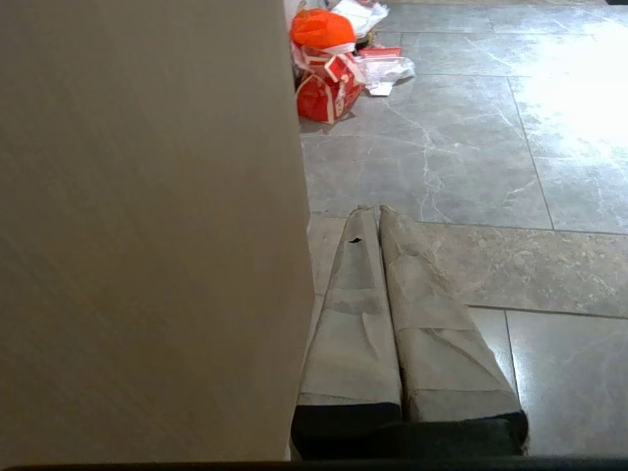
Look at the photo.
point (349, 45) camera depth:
128.3 centimetres
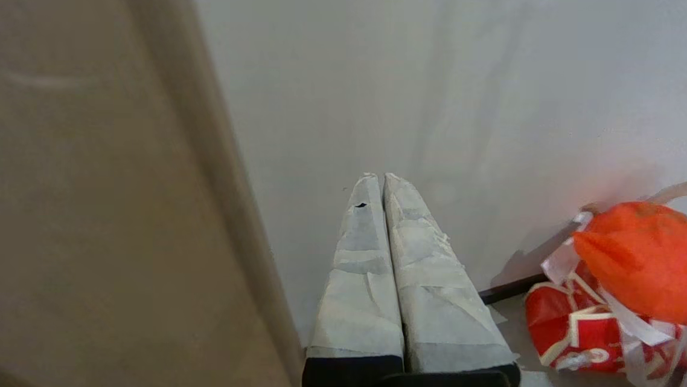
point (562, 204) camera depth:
65.7 centimetres
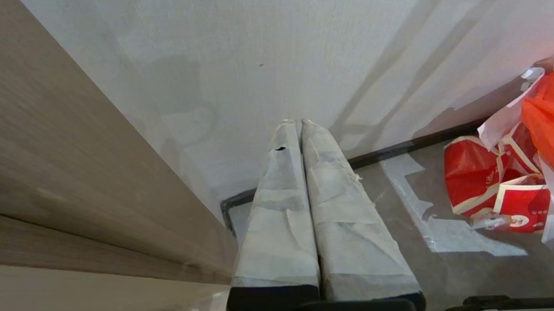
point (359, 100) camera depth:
47.3 centimetres
